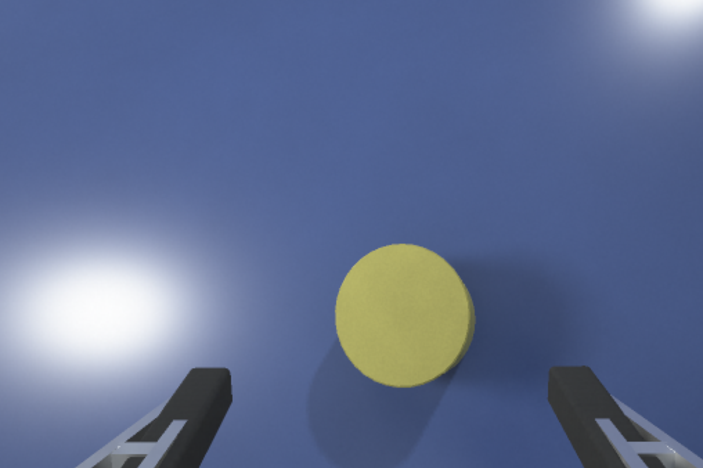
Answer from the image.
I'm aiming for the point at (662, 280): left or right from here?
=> Confirmed: right.
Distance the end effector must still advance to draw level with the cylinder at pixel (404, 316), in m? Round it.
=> About 0.04 metres.
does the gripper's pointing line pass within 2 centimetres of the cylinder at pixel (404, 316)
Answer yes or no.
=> Yes.
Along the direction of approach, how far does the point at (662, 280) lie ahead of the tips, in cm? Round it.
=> About 6 centimetres.
